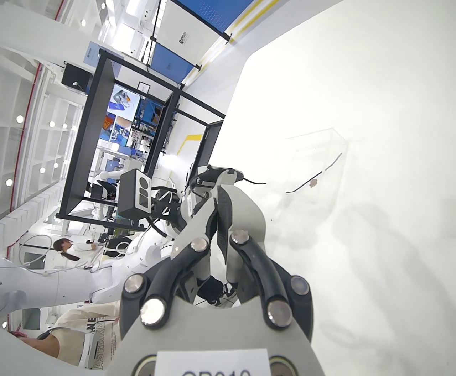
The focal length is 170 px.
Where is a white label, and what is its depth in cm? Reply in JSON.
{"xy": [235, 362], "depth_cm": 4.7}
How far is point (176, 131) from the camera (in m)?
4.020
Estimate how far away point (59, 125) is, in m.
3.843
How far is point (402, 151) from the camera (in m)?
0.183
